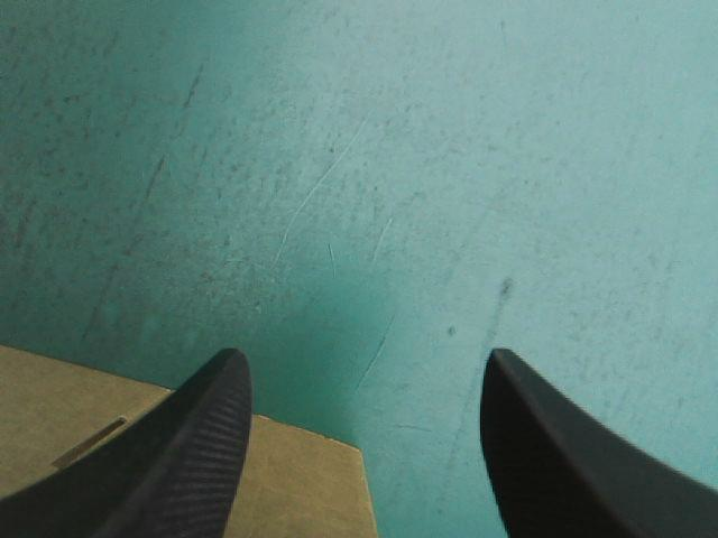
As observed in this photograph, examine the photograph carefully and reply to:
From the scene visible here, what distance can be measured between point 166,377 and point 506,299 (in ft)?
0.594

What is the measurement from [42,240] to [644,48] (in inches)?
13.11

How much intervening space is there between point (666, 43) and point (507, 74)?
8.9 centimetres

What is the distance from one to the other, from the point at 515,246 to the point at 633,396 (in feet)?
0.331

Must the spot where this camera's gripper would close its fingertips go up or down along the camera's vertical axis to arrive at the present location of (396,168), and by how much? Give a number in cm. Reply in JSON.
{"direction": "up", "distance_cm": 7.2}

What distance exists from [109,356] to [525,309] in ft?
0.710

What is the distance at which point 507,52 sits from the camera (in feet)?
0.985

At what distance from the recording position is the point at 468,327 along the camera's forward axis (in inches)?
11.55

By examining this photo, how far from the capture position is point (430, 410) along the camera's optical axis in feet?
0.953

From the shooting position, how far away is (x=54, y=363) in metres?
0.273

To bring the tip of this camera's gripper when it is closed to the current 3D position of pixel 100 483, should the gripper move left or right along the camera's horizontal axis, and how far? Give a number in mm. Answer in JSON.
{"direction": "left", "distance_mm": 34}

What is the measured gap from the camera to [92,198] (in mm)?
286

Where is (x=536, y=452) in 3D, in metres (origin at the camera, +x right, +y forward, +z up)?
(0.029, 0.090, -0.034)

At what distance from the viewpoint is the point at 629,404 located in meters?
0.296

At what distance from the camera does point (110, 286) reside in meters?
0.285

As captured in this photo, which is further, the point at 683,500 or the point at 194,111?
the point at 194,111

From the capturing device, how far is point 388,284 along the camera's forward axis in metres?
0.292

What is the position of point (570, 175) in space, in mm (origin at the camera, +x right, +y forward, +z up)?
(114, 299, 36)

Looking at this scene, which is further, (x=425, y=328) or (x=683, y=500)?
(x=425, y=328)

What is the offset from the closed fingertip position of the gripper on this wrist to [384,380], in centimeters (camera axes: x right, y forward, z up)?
(1.3, 16.8, -4.0)

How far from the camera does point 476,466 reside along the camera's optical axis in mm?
291

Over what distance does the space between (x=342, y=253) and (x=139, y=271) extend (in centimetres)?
10.5

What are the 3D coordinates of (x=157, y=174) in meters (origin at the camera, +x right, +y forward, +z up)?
(-0.104, 0.289, 0.036)

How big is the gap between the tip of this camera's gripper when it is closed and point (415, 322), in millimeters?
173

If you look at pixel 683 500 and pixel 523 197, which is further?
pixel 523 197
